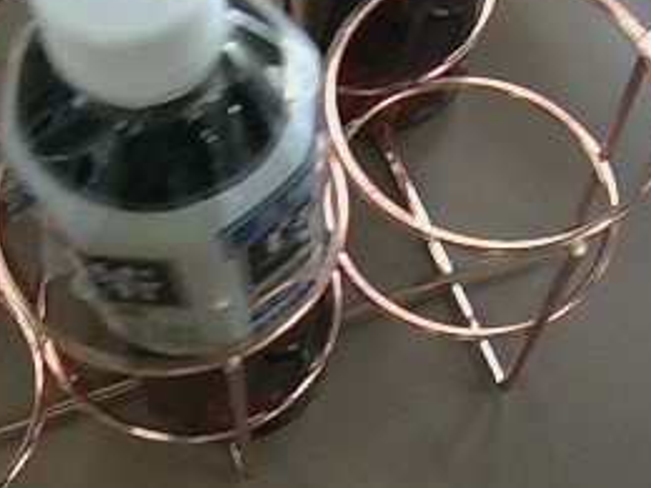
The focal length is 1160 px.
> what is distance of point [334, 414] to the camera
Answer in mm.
378
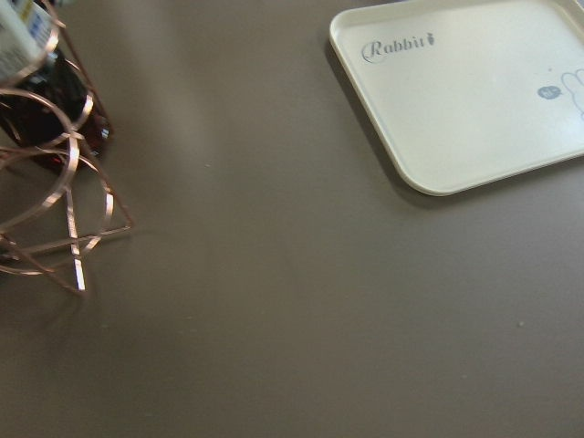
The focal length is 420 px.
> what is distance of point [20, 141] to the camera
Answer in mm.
292
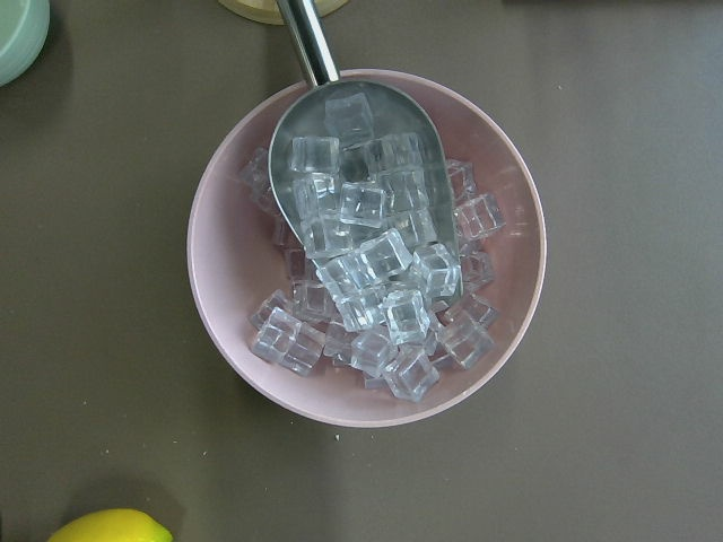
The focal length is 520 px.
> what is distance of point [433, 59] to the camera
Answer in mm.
391
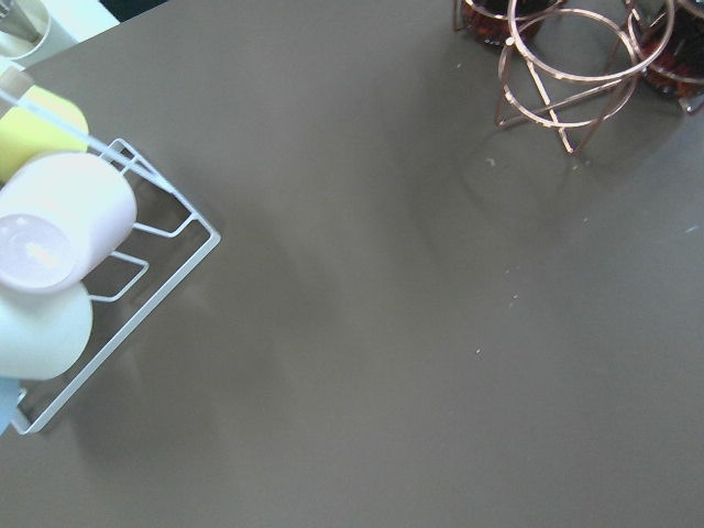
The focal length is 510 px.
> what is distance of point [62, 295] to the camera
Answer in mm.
322
